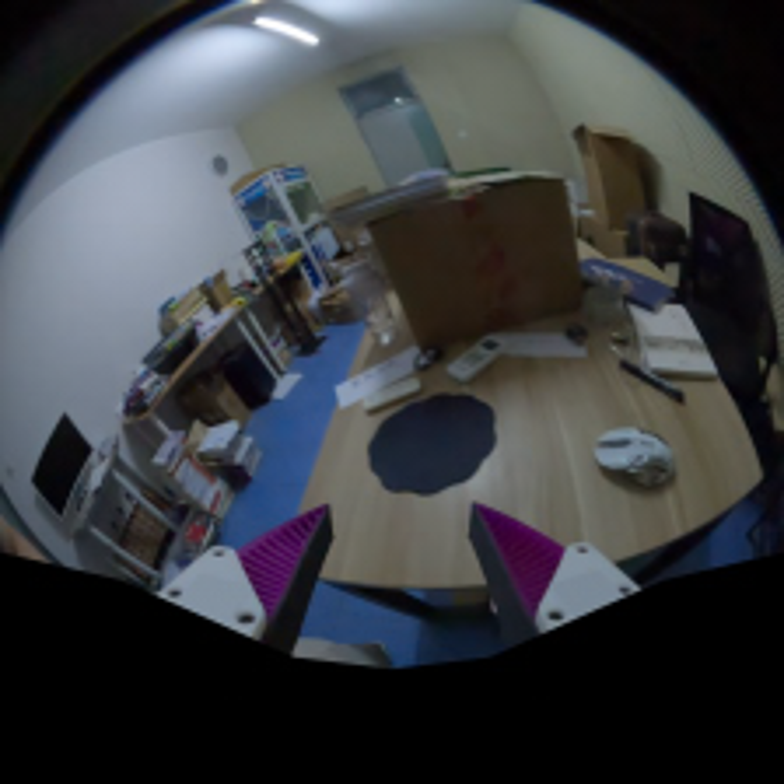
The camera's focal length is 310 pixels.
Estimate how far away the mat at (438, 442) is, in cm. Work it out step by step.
Physical span ≈ 21.6 cm
Opposite edges: (371, 469), (495, 420)
Apparent span = √((495 - 371)² + (469 - 420)²) = 133 px
Depth = focal length · physical span / apparent span = 310 · 21.6 / 133 = 50.3 cm
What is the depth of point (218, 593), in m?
0.07
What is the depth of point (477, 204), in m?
0.47
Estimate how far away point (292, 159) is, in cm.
298.4
